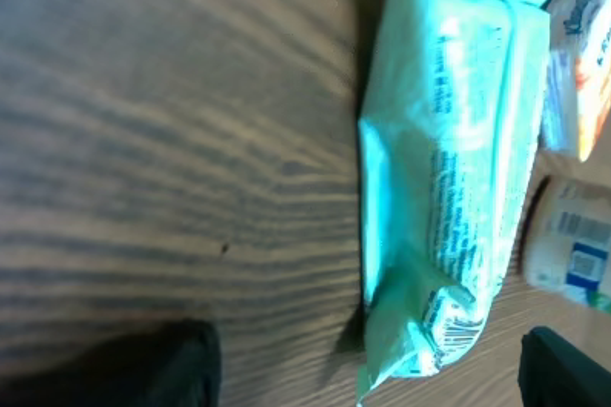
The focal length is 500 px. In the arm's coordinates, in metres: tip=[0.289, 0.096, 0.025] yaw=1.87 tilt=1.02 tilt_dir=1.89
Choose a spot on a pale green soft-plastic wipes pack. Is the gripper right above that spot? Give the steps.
Pale green soft-plastic wipes pack: at (452, 108)
Going straight down, the gripper lands at: (255, 294)
Offset right in the picture: about 0.035 m
Offset up in the picture: about 0.038 m
Picture right, in the arm's axes = (cos(yaw), sin(yaw)) = (cos(1.87), sin(1.87)) = (-0.295, 0.956)
Picture up, in the arm's axes = (-sin(yaw), cos(yaw)) = (-0.956, -0.295)
Move = offset right * picture right + offset up * picture up = 0.035 * (-0.295, 0.956) + 0.038 * (-0.956, -0.295) = (-0.047, 0.022) m
Target = tip + move = (0.289, 0.096) + (-0.047, 0.022) = (0.242, 0.118) m
Distance to move = sqrt((-0.047)^2 + 0.022^2) = 0.052 m
Lined up (within 0.02 m)? 0.052 >= 0.02, so no
